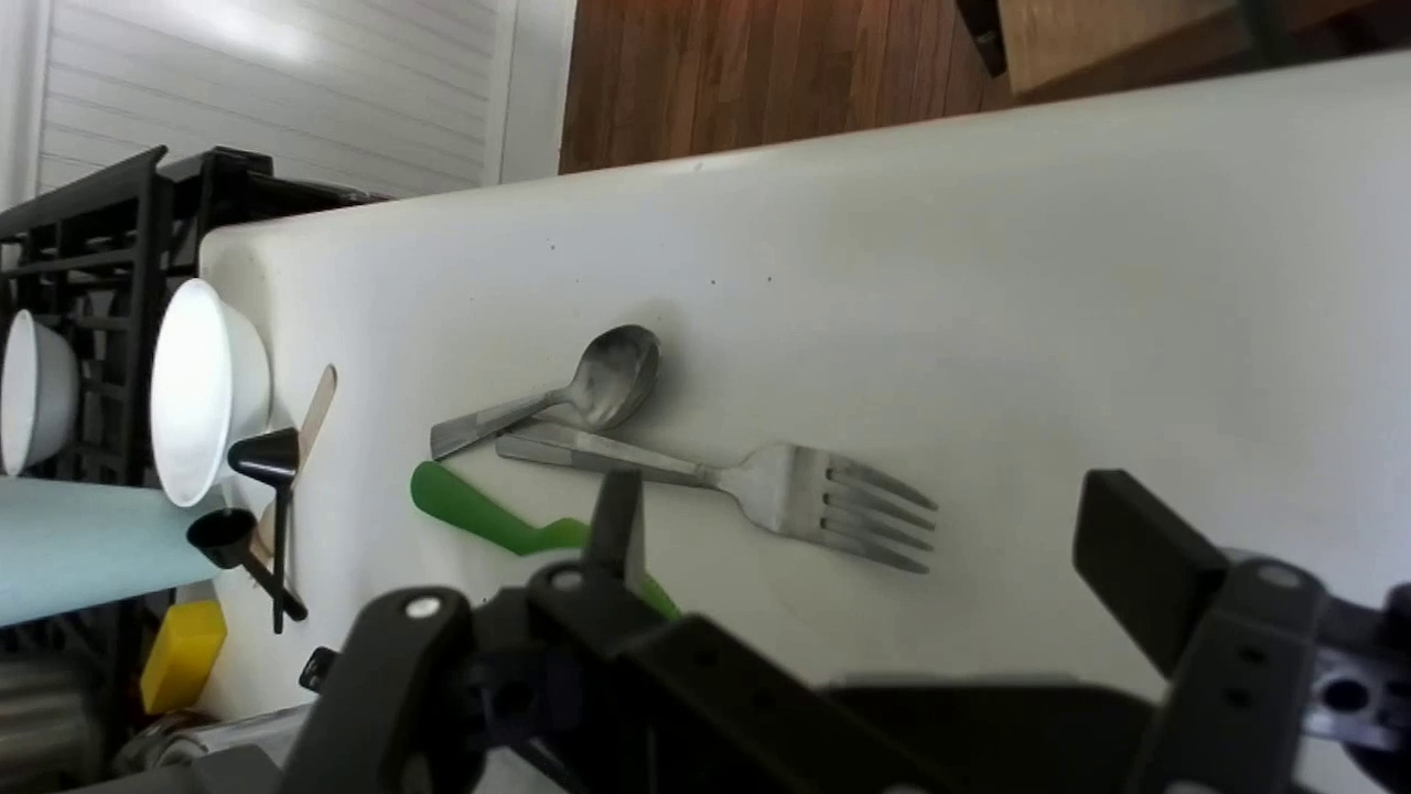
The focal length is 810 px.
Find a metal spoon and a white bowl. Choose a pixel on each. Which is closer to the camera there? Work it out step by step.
Metal spoon: at (618, 374), depth ≈ 27.0 cm
White bowl: at (205, 392), depth ≈ 51.2 cm
Depths: 27.0 < 51.2
Closer: metal spoon
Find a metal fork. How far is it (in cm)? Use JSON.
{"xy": [776, 485], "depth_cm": 23.7}
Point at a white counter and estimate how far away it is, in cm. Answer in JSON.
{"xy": [1047, 277], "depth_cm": 18.9}
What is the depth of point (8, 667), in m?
0.572
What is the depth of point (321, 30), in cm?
149.6
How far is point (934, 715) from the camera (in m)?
0.090
